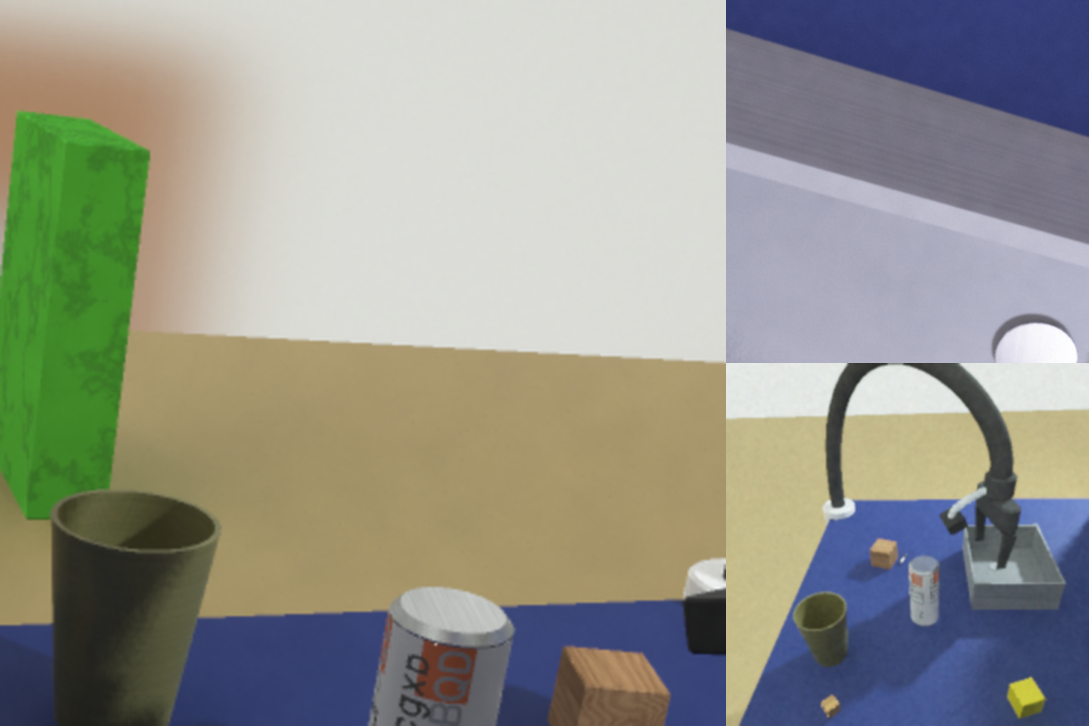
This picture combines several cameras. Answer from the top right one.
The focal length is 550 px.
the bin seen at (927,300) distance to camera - 0.158 meters
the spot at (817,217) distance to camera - 0.155 meters
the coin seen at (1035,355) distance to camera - 0.156 meters
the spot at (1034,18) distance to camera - 0.130 meters
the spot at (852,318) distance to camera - 0.165 meters
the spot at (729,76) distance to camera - 0.109 meters
